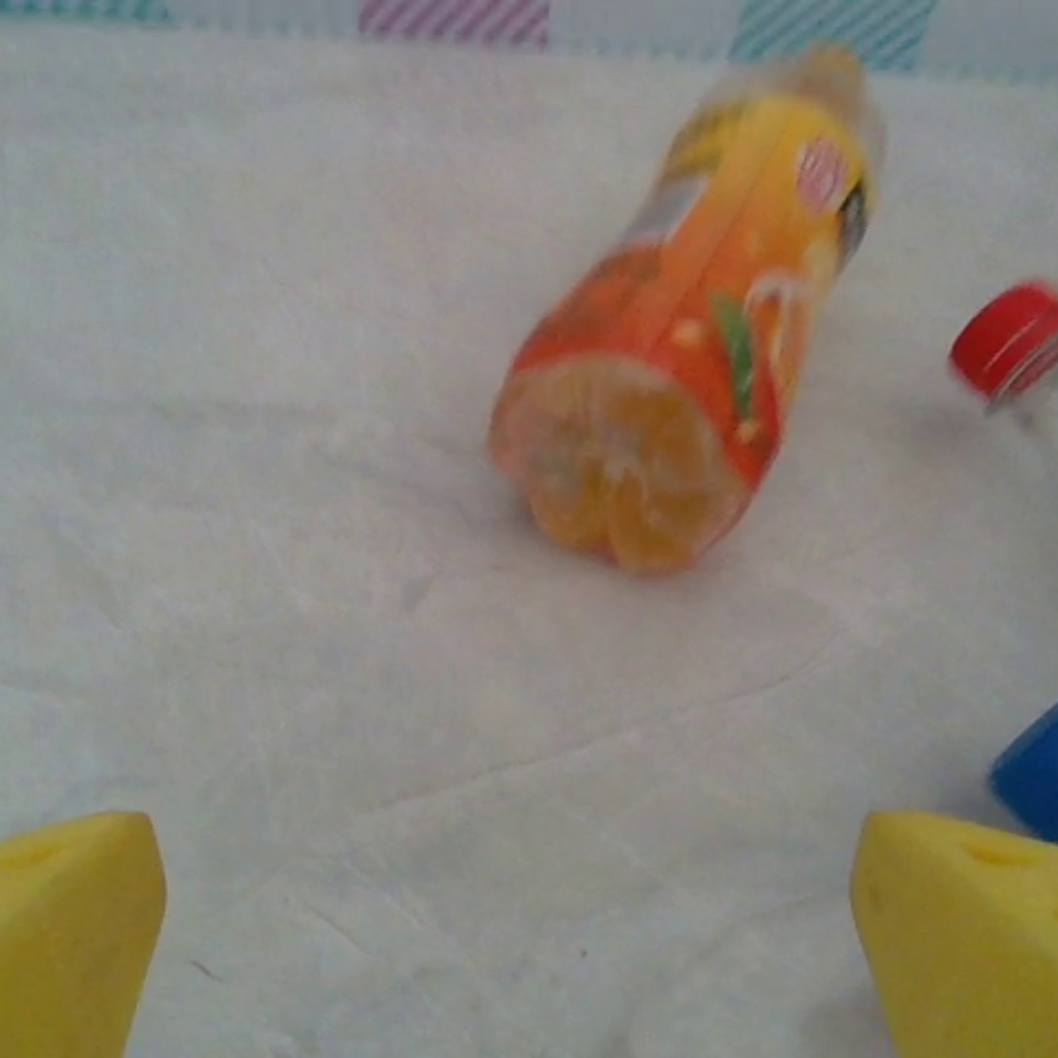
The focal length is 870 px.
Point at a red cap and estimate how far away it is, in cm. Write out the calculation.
Pixel: (995, 351)
Edge pixels: (985, 306), (1049, 370)
Size in the image = sqrt((1049 - 985)^2 + (370 - 306)^2) = 91 px
Physical size ≈ 2.2 cm
Depth = focal length * physical size / size in the image = 870 * 2.2 / 91 = 21.0 cm
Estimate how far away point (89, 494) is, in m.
0.217
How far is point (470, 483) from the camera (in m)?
0.226
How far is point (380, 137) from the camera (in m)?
0.326
